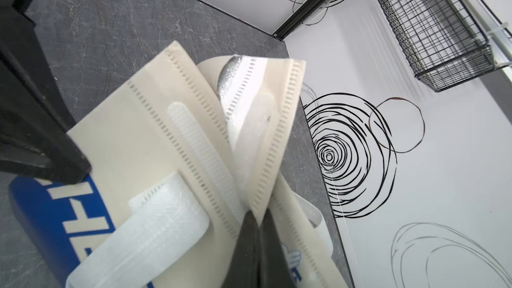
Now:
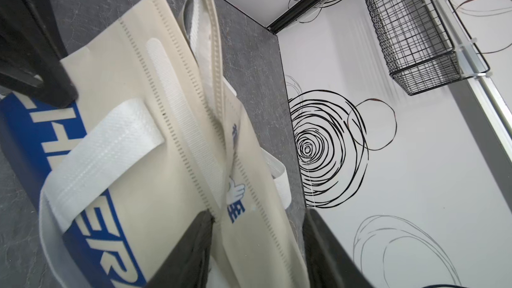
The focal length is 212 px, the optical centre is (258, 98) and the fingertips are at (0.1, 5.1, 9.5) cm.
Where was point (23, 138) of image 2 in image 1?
[41, 218]
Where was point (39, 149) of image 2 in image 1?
[61, 229]
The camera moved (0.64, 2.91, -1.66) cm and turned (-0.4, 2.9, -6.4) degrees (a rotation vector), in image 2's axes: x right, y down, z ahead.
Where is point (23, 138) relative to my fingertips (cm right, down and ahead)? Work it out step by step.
Same point in image 1: (41, 218)
Lens distortion: small
With the camera's turn undone = (41, 218) rotated by (0.4, -2.9, 6.4) degrees = (6, 196)
Shift in y = 196 - 138 = 58 px
Pixels from centre = 196 - 98 = 98 px
Depth = (focal length × move down - pixels from centre × move ahead) / shift = (212 × 2.91 - 98 × (-1.66)) / 58 = (616.92 - (-162.68)) / 58 = 779.6 / 58 = 13.4 cm
Right of the camera ≈ -14.8 cm
Down from the camera ≈ 2.3 cm
From the fingertips = (right, down, depth) - fingertips = (-14.8, 2.3, 13.4) - (0.1, 5.1, 9.5) = (-14.9, -2.8, 3.9) cm
Would closing now pinch that exact spot? no
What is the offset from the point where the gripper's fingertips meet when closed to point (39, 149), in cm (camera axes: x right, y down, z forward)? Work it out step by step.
Same point in image 1: (61, 229)
Lens distortion: small
With the camera's turn undone = (61, 229) rotated by (0.4, -2.9, 6.4) degrees = (27, 209)
Shift in y = 209 - 149 = 60 px
Pixels from centre = 209 - 98 = 111 px
Depth = (focal length × move down - pixels from centre × move ahead) / shift = (212 × 2.91 - 111 × (-1.66)) / 60 = (616.92 - (-184.26)) / 60 = 801.18 / 60 = 13.4 cm
Right of the camera ≈ -13.8 cm
Down from the camera ≈ 3.0 cm
From the fingertips = (right, down, depth) - fingertips = (-13.8, 3.0, 13.4) - (0.1, 5.1, 9.5) = (-13.9, -2.1, 3.9) cm
Would closing now pinch that exact spot? no
